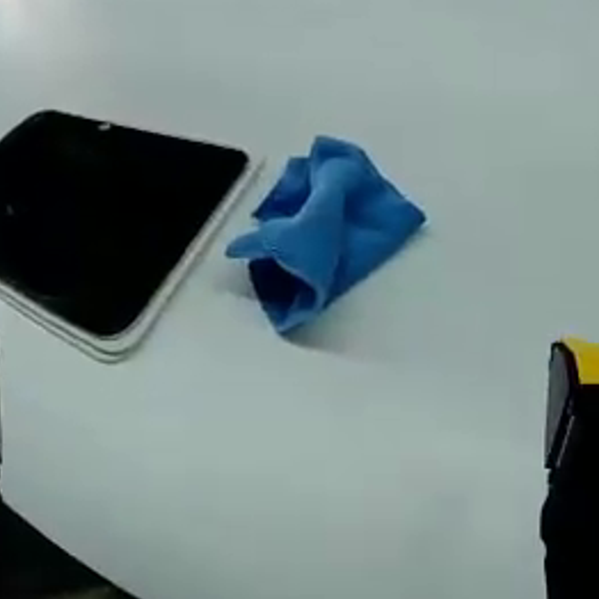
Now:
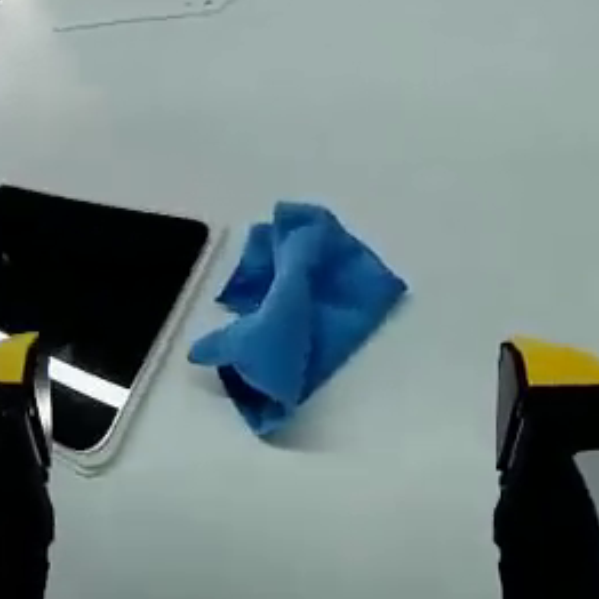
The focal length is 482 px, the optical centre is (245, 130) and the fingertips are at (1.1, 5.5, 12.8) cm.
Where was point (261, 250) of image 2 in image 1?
[298, 175]
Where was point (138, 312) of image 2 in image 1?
[172, 224]
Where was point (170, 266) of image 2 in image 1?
[208, 188]
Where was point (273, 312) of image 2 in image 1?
[311, 216]
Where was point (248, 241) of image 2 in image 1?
[286, 168]
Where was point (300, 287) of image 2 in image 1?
[335, 200]
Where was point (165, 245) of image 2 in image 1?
[205, 171]
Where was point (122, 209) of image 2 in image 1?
[166, 136]
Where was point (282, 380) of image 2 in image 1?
[317, 271]
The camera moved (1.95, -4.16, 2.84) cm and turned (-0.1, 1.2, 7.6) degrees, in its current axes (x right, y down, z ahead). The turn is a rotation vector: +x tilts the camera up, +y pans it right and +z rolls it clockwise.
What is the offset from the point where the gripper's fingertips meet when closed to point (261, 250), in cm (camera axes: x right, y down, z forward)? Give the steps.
Match in image 1: (298, 175)
Lens distortion: small
Corrected for the turn = (298, 175) rotated by (0.1, -1.2, -7.6) degrees = (293, 167)
Parallax in y = 167 - 250 = -83 px
Pixels from centre = 167 - 130 = 37 px
Depth = (focal length * move down - pixels from centre * move ahead) / parallax = (482 * (-4.16) - 37 * 2.84) / (-83) = (-2005.12 - 105.08) / (-83) = -2110.2 / (-83) = 25.4 cm
Right of the camera: about 0.9 cm
Down from the camera: about 6.5 cm
From the fingertips = (right, down, depth) - fingertips = (0.9, 6.5, 25.4) - (1.1, 5.5, 12.8) = (-0.2, 1.0, 12.6) cm
Between the fingers? no
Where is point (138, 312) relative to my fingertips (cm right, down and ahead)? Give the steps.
Match in image 1: (172, 224)
Lens distortion: too large to triangulate
Depth: about 24.8 cm
Right of the camera: about -5.9 cm
Down from the camera: about 10.0 cm
From the fingertips = (right, down, depth) - fingertips = (-5.9, 10.0, 24.8) - (1.1, 5.5, 12.8) = (-7.0, 4.5, 12.0) cm
Between the fingers? no
